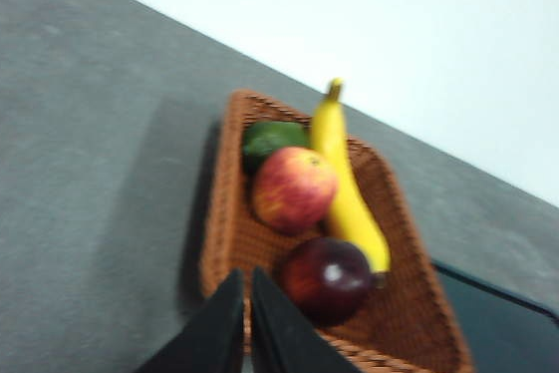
State the distance between the gripper fingertips and the wicker basket seen at (219, 232). No need to be exact. Answer: Approx. 16 cm.
